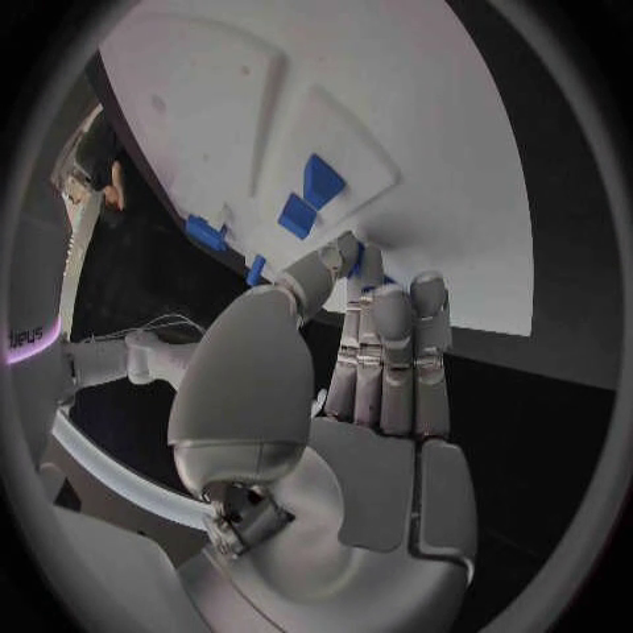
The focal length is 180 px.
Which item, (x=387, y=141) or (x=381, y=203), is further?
(x=381, y=203)

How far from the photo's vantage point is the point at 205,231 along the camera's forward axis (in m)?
0.233

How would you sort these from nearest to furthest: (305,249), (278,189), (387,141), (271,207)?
(387,141) < (278,189) < (271,207) < (305,249)

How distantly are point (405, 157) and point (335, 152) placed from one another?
0.107 ft

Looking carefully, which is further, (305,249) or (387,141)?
(305,249)

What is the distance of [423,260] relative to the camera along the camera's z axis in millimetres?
115

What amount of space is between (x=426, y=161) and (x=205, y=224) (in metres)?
0.286

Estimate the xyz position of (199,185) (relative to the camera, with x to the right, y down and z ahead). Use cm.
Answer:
(-13.0, -11.5, 15.0)

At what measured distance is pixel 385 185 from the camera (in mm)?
75

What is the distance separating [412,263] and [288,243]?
0.127 metres

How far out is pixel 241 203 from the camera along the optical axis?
0.159m

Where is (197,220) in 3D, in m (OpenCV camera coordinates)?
(-0.189, -0.120, 0.226)

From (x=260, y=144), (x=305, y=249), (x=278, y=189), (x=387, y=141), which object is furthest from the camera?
(x=305, y=249)

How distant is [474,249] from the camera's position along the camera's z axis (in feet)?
0.267

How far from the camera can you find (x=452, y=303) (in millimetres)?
135

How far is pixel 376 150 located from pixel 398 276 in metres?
0.098

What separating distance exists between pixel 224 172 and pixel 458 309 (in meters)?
0.226

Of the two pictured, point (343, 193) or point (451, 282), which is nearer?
point (343, 193)

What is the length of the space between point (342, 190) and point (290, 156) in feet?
0.110

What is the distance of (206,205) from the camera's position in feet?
0.607

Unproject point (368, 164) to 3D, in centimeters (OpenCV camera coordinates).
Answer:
(2.3, -5.7, 7.0)

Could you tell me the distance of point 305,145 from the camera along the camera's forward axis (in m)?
0.076

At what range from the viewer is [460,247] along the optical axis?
0.283ft
